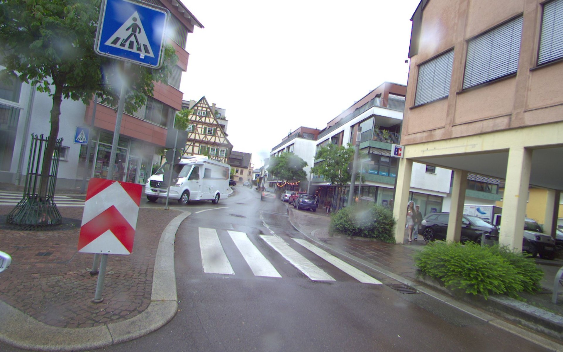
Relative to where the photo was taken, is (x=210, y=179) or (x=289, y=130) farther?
(x=289, y=130)

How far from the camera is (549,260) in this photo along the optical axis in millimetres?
10847

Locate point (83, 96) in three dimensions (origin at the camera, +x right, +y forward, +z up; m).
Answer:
(-5.29, 7.68, 2.22)

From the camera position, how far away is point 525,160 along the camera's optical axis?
6.85 metres

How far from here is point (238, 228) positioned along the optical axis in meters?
9.71

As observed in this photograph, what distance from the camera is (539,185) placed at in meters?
12.6

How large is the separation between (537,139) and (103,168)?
20.3m

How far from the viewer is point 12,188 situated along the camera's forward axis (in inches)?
530

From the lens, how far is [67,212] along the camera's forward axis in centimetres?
778

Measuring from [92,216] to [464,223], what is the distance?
42.8 ft

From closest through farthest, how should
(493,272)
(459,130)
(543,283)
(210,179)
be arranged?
1. (493,272)
2. (543,283)
3. (459,130)
4. (210,179)

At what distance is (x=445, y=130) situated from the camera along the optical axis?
899cm

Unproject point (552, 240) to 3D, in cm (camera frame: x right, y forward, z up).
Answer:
(1106, 1187, -224)

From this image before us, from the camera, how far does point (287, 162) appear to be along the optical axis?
40.7 m

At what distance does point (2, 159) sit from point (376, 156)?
95.3ft

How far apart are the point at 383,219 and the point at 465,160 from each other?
325cm

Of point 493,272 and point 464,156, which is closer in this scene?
point 493,272

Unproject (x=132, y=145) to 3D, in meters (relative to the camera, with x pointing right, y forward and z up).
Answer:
(-10.67, 20.48, 2.62)

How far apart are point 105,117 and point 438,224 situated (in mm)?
18127

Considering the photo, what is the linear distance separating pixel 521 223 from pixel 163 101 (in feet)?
67.2

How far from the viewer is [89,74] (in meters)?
5.75

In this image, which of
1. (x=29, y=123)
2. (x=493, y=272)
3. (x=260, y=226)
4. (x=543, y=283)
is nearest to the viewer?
(x=493, y=272)

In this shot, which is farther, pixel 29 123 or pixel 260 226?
pixel 29 123
